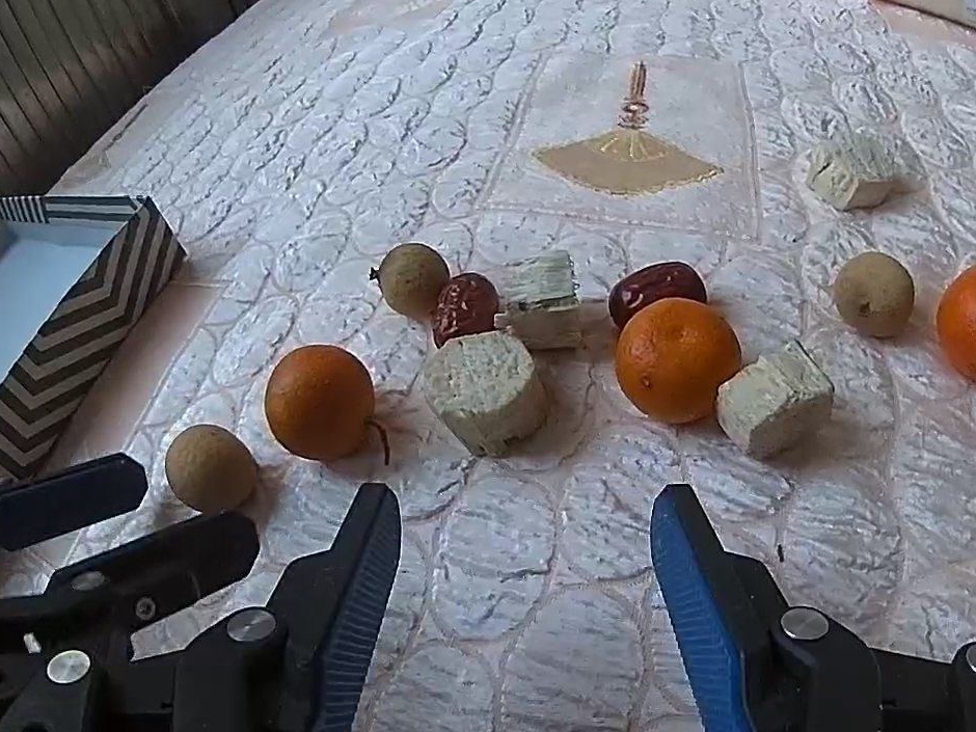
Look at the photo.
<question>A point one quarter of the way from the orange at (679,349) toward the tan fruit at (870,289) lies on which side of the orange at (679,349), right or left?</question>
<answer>Right.</answer>
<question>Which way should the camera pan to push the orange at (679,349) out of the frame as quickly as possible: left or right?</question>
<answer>Left.</answer>
